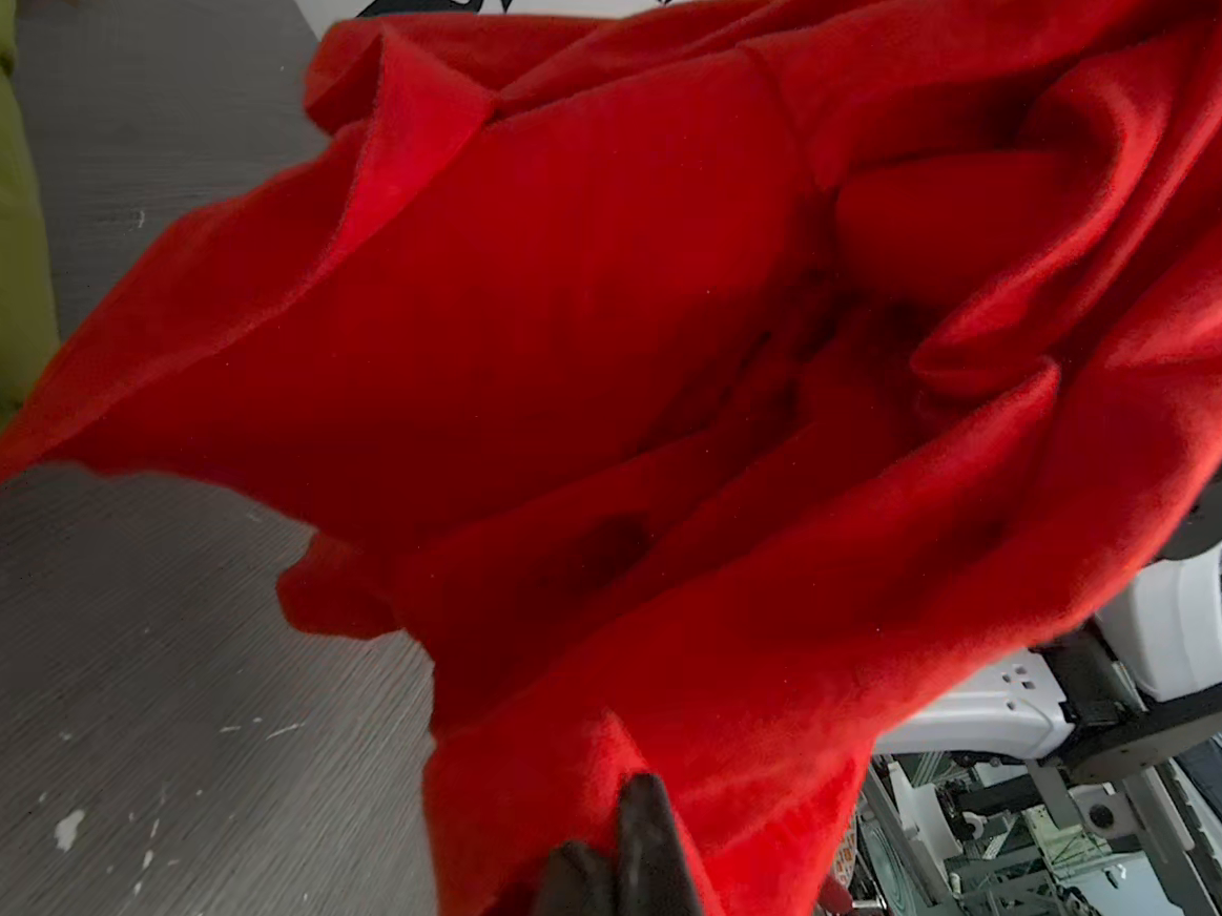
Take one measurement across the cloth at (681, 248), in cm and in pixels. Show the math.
Physical size ≈ 19.8 cm
Edge pixels: (400, 19), (1108, 596)
Apparent size = √((1108 - 400)² + (596 - 19)²) = 913 px
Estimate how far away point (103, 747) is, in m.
0.247
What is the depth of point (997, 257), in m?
0.141
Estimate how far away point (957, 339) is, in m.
0.142
